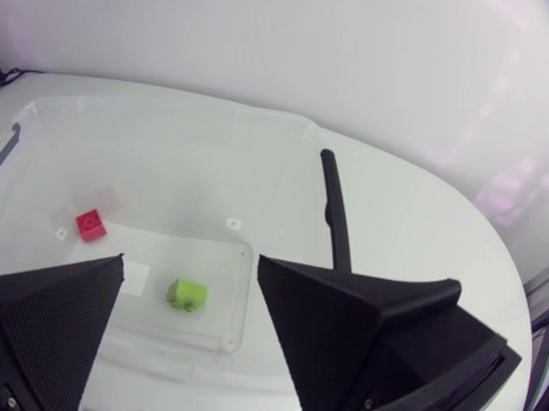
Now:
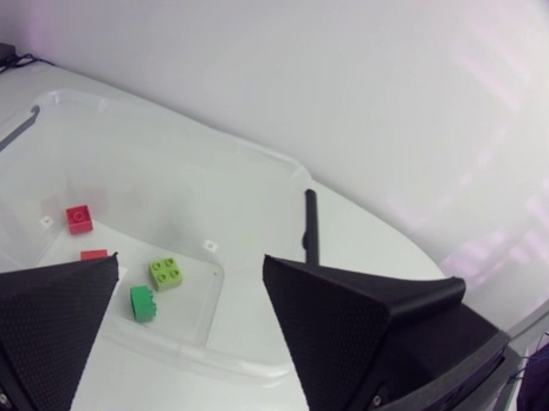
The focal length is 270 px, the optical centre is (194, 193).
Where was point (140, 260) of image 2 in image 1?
[160, 255]
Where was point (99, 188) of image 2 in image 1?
[104, 188]
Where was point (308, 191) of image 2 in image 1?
[324, 152]
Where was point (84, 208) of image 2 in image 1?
[94, 212]
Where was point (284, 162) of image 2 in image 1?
[291, 122]
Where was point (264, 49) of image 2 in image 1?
[248, 4]
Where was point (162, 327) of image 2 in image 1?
[196, 320]
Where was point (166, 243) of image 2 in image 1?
[186, 231]
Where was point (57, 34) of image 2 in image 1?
[36, 42]
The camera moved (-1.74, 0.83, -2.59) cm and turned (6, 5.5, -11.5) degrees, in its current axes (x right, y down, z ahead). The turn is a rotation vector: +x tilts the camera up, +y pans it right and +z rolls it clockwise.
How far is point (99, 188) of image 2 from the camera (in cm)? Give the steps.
Match in image 1: (104, 188)
Lens distortion: small
Corrected for the turn = (104, 188) rotated by (-6, -5.5, 11.5) degrees = (74, 195)
Disparity in x = 74 − 99 = -25 px
Pixels from centre = 74 − 194 = -120 px
Depth = (focal length × move right − pixels from centre × move ahead) ÷ disparity = (270 × (-1.74) − (-120) × (-2.59)) ÷ (-25) = (-469.8 − 310.8) ÷ (-25) = -780.6 ÷ (-25) = 31.2 cm
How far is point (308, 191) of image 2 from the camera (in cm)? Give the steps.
Match in image 1: (324, 152)
Lens distortion: too large to triangulate
Depth ≈ 20.4 cm
